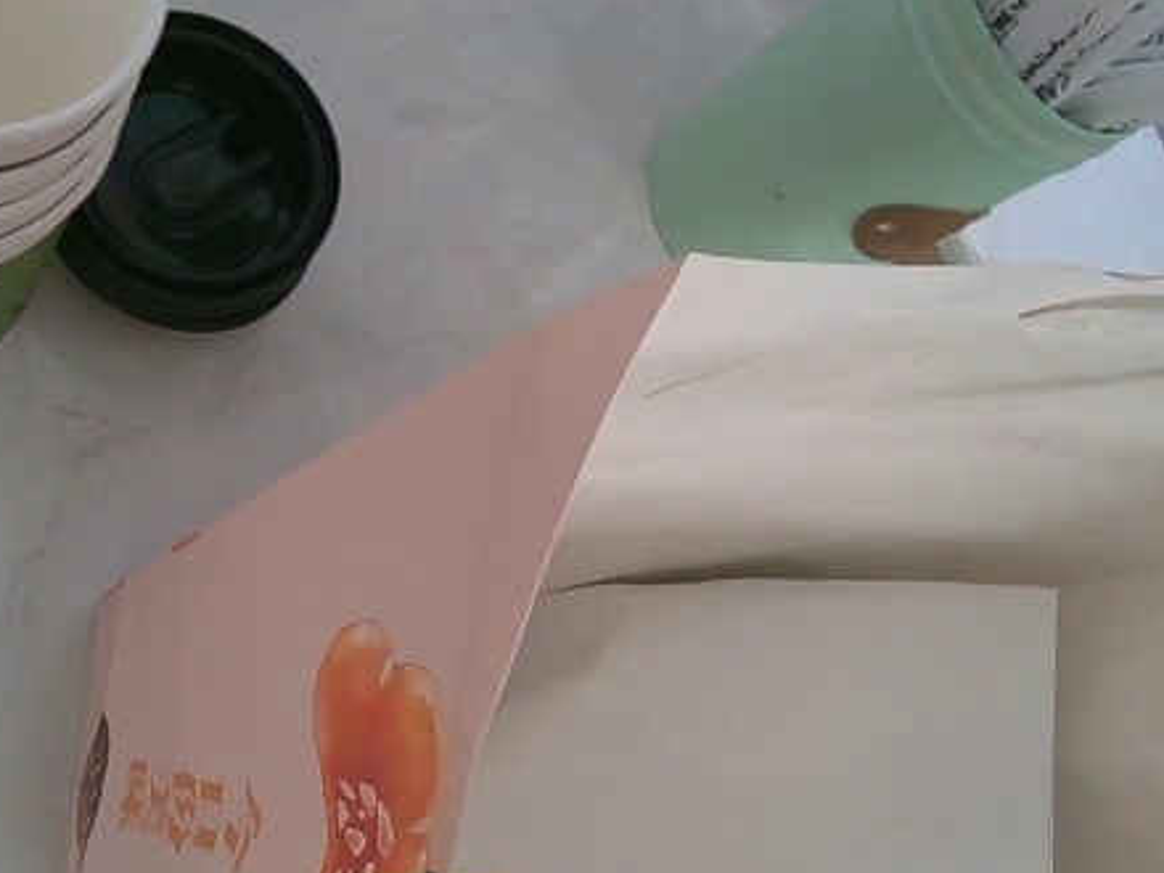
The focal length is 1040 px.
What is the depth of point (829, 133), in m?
0.377
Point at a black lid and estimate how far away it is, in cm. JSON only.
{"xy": [205, 173], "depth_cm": 33.0}
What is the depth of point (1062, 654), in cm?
25.8
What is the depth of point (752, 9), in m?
0.513
